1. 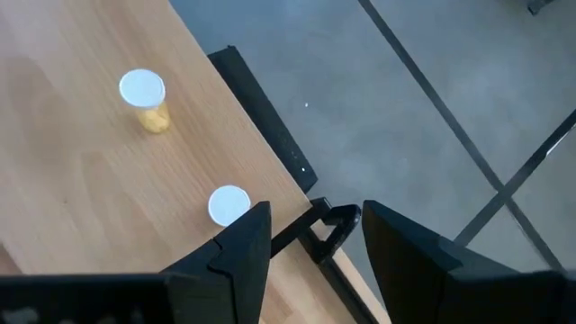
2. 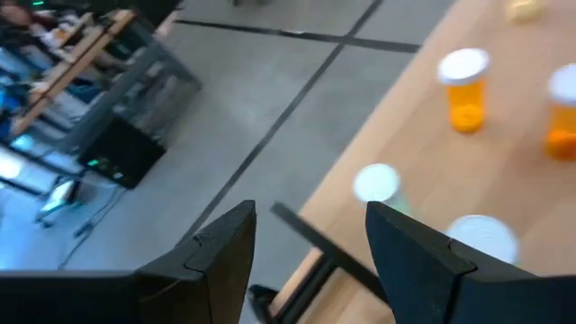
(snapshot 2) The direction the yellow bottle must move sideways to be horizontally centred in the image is left.
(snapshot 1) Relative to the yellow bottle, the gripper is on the right.
